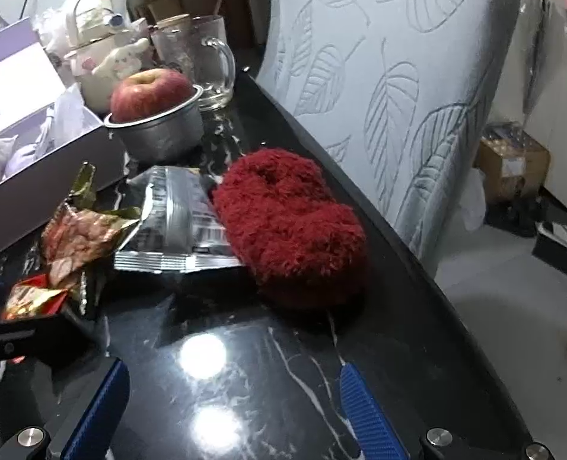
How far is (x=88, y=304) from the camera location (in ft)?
0.63

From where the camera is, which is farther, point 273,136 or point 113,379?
point 273,136

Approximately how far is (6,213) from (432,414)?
349 millimetres

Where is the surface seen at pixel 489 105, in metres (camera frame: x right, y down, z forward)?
(0.188, -0.114, 0.280)

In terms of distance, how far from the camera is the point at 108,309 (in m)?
0.20

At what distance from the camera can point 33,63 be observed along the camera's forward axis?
455 mm

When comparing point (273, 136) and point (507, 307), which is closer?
point (273, 136)

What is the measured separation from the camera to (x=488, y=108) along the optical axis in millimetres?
281

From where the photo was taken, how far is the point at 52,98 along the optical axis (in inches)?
16.49

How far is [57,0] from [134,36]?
0.73m

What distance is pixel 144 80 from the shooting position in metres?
0.30

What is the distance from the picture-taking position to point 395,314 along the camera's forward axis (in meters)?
0.18

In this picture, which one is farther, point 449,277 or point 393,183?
point 449,277

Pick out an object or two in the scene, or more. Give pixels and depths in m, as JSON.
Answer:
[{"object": "red fuzzy slipper", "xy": [289, 226], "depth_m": 0.174}]

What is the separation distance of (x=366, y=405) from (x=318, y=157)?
243mm

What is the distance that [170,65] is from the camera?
0.38 m

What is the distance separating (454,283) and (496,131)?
2.375 feet

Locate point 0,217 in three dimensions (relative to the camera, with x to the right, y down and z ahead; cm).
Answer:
(-24.9, -1.7, 25.4)
